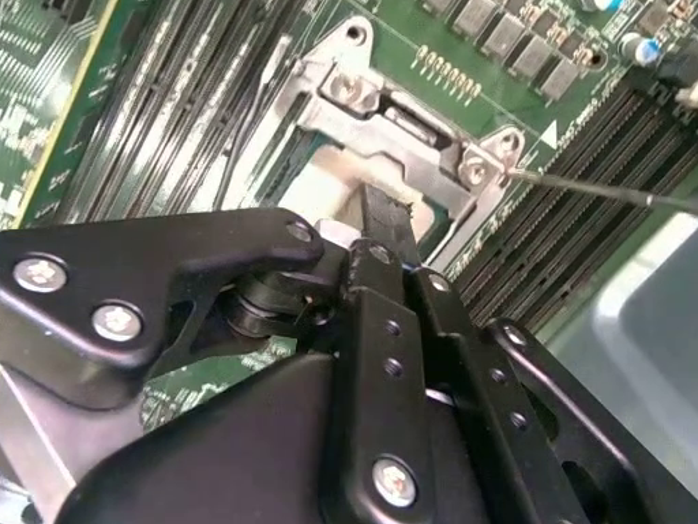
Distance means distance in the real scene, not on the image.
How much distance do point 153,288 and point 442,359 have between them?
0.181ft

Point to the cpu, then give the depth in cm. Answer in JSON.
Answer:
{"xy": [337, 173], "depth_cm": 15.8}

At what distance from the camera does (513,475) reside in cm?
7.4

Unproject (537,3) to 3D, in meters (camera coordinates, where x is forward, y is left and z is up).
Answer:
(0.145, -0.051, 0.070)

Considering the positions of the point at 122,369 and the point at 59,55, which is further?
the point at 59,55

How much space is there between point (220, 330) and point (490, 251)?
106mm

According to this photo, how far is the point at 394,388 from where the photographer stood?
7.9 centimetres

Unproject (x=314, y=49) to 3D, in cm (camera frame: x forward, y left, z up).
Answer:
(14.7, 1.0, 5.9)

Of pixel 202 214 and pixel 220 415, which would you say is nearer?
pixel 220 415

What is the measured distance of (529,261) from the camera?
0.182 meters

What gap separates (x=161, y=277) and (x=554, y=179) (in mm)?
131

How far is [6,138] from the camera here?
154 mm

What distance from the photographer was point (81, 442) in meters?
0.063

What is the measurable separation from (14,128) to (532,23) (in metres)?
0.151

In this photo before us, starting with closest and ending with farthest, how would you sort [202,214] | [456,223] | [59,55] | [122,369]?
1. [122,369]
2. [202,214]
3. [59,55]
4. [456,223]

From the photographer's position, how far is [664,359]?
6.44 inches

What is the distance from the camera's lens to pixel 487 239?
0.589ft

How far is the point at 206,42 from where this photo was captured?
0.144 m
